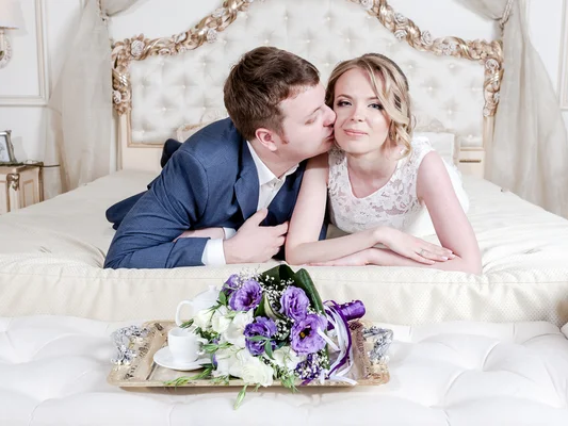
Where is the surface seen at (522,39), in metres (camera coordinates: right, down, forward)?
(1.45, -1.05, 4.14)

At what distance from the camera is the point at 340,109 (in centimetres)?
214

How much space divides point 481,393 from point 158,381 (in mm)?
619

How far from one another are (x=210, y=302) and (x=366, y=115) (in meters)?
0.93

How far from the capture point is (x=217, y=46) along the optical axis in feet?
14.0

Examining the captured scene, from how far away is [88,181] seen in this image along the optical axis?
429 cm

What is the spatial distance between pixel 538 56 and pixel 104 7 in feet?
8.83

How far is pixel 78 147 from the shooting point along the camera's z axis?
4.25 m

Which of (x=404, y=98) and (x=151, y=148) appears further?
(x=151, y=148)

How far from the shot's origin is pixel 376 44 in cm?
424

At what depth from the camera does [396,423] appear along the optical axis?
1200 mm

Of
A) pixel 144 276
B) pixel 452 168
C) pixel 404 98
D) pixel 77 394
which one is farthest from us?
pixel 452 168

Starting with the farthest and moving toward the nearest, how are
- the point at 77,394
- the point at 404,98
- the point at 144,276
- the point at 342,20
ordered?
the point at 342,20
the point at 404,98
the point at 144,276
the point at 77,394

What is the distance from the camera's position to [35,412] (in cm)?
125

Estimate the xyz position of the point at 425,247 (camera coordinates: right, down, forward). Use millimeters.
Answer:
(419, 102, 2013)

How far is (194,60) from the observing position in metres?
4.29

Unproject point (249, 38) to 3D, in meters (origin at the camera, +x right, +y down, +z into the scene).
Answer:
(-0.21, -1.09, 4.27)

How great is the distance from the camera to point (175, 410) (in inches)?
49.3

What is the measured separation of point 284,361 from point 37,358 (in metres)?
0.59

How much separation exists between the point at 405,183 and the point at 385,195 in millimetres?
87

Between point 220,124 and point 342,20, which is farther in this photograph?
point 342,20

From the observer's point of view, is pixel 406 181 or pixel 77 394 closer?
pixel 77 394

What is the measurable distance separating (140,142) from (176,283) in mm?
2789
